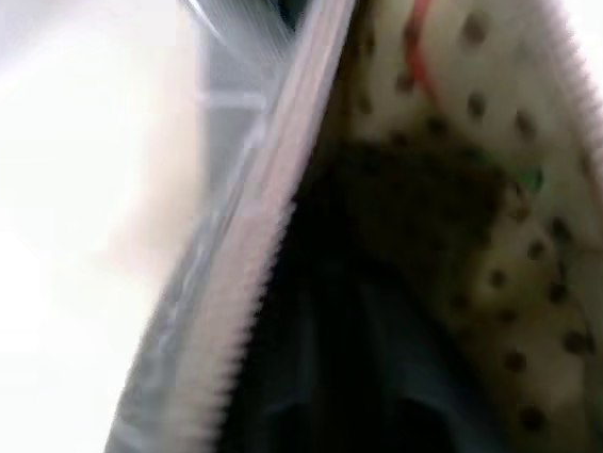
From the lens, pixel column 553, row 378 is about 63mm away.
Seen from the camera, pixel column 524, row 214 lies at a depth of 67mm.
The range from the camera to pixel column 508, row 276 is 70mm.
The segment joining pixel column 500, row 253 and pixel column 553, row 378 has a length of 21mm.
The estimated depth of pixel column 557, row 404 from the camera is 61mm.
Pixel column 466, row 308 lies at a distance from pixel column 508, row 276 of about 10mm.
